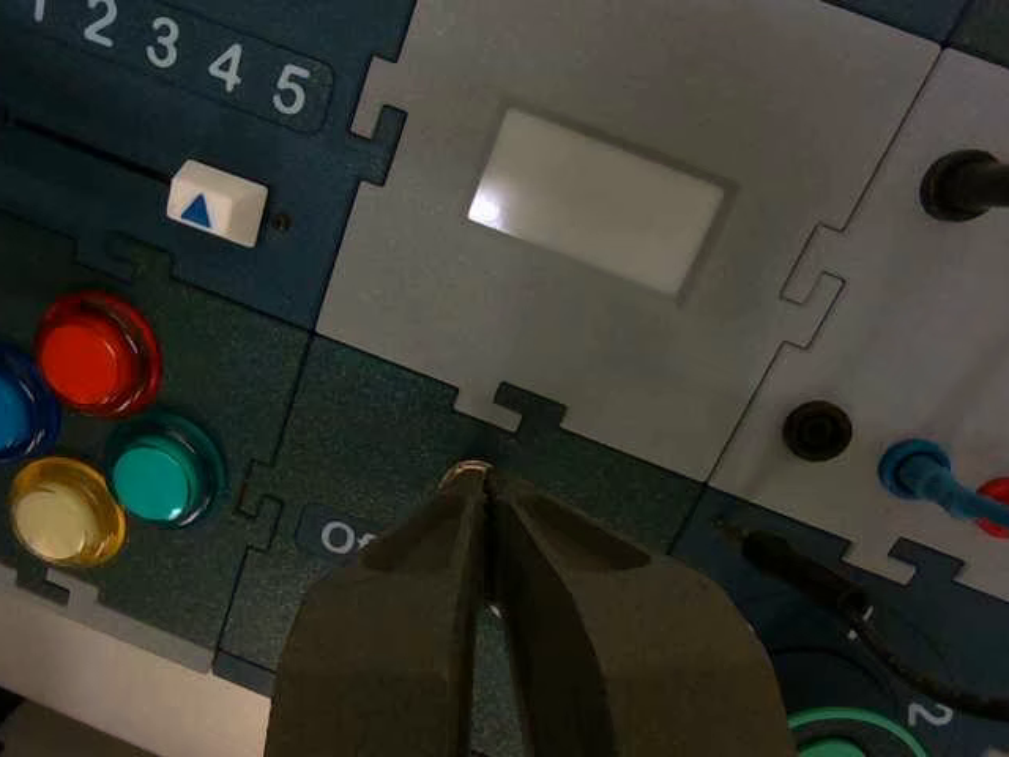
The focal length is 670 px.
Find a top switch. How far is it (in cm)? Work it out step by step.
Location: (216, 201)
Opposite edges: (206, 233), (228, 171)
Span in pixels = √((228 - 206)² + (233 - 171)²) = 66 px
Physical span ≈ 1.5 cm
Depth = focal length × physical span / span in pixels = 670 × 1.5 / 66 = 15.2 cm
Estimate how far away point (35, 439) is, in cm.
17.7
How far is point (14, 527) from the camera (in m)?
0.18
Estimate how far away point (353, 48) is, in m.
0.14
